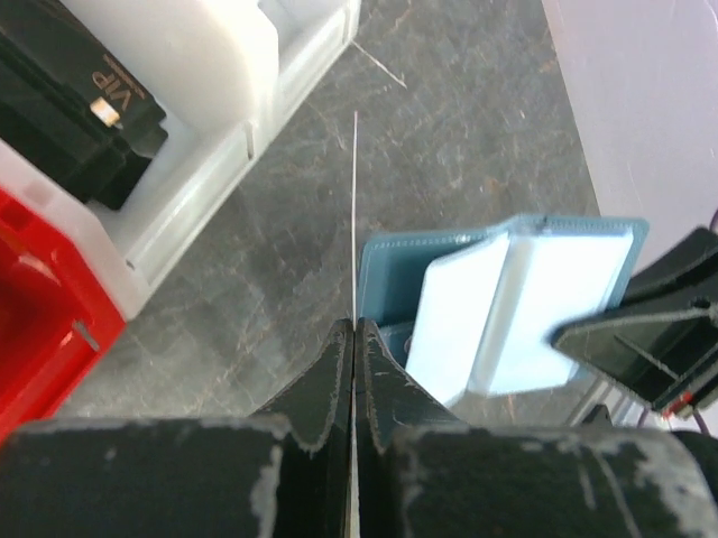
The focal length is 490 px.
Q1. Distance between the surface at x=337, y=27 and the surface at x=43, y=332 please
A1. About 236 millimeters, straight-line.

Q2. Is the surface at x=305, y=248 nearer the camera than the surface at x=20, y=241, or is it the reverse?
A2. The surface at x=20, y=241 is nearer.

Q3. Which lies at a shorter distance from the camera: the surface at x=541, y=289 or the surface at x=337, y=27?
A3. The surface at x=541, y=289 is closest.

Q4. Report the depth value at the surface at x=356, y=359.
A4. Maybe 110 millimeters.

